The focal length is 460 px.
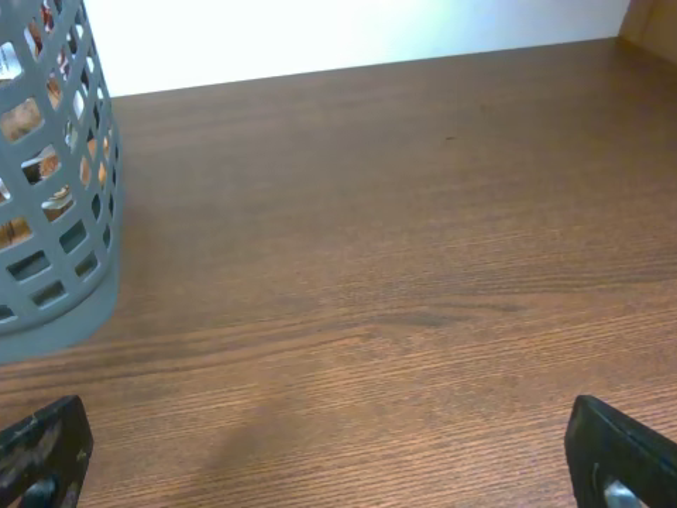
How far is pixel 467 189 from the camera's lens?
0.39 metres

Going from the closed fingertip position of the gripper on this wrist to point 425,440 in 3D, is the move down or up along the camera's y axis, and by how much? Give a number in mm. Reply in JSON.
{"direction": "down", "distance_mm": 61}

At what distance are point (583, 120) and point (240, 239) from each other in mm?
371

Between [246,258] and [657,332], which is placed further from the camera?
[246,258]

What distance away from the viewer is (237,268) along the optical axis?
328 mm

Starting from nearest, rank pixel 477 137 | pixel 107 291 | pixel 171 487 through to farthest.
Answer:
pixel 171 487
pixel 107 291
pixel 477 137

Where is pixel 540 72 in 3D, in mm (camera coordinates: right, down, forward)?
(250, -224, 565)

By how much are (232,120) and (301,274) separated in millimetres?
253

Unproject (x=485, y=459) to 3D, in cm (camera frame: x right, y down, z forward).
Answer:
(7.2, 10.1, 22.5)

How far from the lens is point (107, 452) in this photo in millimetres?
233

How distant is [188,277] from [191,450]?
12.7cm

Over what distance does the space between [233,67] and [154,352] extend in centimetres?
41.0

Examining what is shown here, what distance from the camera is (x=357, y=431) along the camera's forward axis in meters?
0.24

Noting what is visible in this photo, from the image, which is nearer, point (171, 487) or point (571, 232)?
point (171, 487)

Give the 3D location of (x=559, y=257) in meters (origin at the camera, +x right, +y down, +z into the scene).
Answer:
(0.157, 0.002, 0.327)

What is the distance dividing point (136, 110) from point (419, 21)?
364mm

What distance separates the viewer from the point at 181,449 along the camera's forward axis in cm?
23.3

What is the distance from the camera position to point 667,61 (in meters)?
0.58

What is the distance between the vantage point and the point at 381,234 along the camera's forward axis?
35.0 cm

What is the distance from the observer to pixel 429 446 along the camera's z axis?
0.757 ft

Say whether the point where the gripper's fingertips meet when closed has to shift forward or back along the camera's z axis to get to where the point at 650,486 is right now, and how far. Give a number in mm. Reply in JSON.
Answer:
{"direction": "back", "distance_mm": 26}

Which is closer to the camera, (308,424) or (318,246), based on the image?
(308,424)

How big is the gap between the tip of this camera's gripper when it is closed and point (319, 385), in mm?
168

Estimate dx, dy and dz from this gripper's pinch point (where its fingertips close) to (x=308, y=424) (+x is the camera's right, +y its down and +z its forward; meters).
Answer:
(-0.015, 0.055, 0.146)

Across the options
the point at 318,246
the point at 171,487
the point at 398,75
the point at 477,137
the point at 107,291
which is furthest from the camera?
the point at 398,75

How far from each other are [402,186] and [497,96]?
0.701 feet

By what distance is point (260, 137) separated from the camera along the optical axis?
1.535ft
